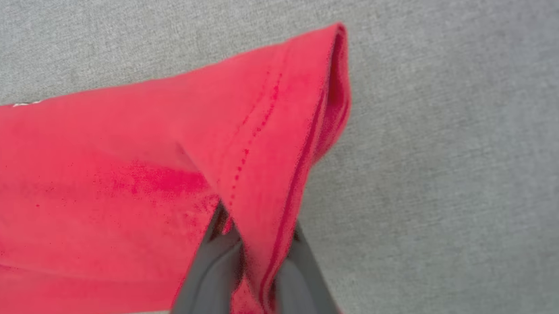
Looking at this photo, what's the depth of the spot at pixel x=5, y=275?
a) 39.6 cm
b) 19.5 cm
c) 9.6 cm
b) 19.5 cm
Does the spot at pixel x=72, y=80 sit beyond the 10 cm mark from the camera?
a) Yes
b) No
a) Yes
Give the depth of the spot at pixel x=124, y=111 relative to the camera.
a) 37.2 cm
b) 16.9 cm
b) 16.9 cm
How far away from the viewer does the spot at pixel x=47, y=94 sit?
a) 19.8 cm
b) 9.0 cm
a) 19.8 cm
